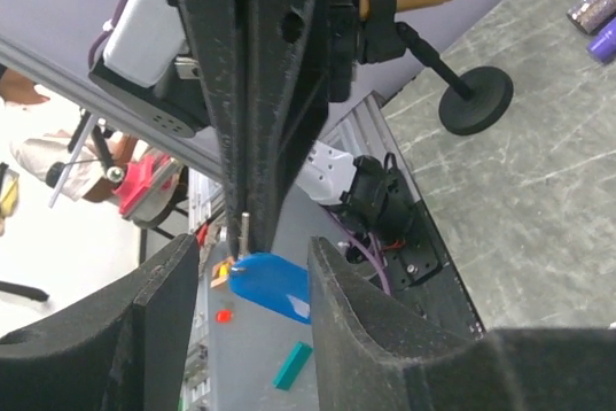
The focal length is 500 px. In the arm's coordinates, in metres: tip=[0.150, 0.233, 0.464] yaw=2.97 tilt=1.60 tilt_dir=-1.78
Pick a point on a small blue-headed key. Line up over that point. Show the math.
Small blue-headed key: at (270, 284)
Where the gripper would land: below the picture
Error right in the picture ≈ -0.014 m
Error up in the picture ≈ 0.001 m
Picture right, in the arm's axes = (cos(yaw), sin(yaw)) = (cos(2.97), sin(2.97)) = (-0.985, 0.171)
Picture up, in the arm's axes = (-sin(yaw), cos(yaw)) = (-0.171, -0.985)
Move = error right × picture right + error up × picture up = -0.014 × (-0.985, 0.171) + 0.001 × (-0.171, -0.985) = (0.014, -0.003) m
Goal = tip + move = (0.150, 0.233) + (0.014, -0.003) = (0.164, 0.230) m
Length of the move = √(0.014² + (-0.003)²) = 0.014 m
Lined up before moving (within 0.02 m)? 0.014 < 0.02, so yes
